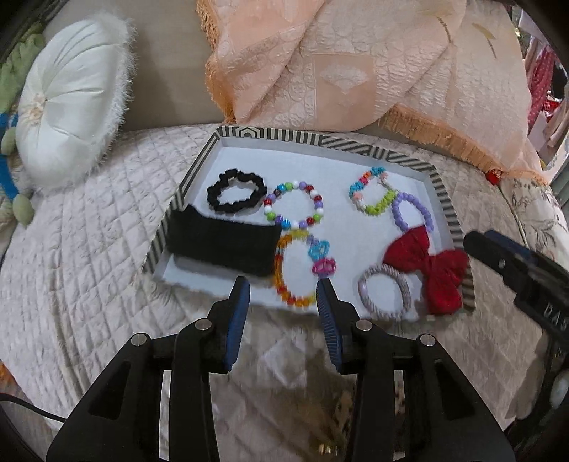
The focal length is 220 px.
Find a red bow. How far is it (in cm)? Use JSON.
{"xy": [443, 270], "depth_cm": 18.4}
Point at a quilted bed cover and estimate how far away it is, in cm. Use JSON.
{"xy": [269, 416], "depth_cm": 13.4}
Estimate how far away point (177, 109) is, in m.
0.364
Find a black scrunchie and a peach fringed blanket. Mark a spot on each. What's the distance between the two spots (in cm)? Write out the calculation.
Black scrunchie: at (214, 191), depth: about 24.3 cm
Peach fringed blanket: at (285, 64), depth: about 25.8 cm
Difference in the image plane: about 22.1 cm
Depth difference = 25.8 - 24.3 = 1.5 cm
Distance = sqrt(difference in the image plane^2 + depth difference^2) = sqrt(22.1^2 + 1.5^2) = 22.2 cm
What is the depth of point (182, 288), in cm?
18.0
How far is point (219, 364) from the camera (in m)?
0.064
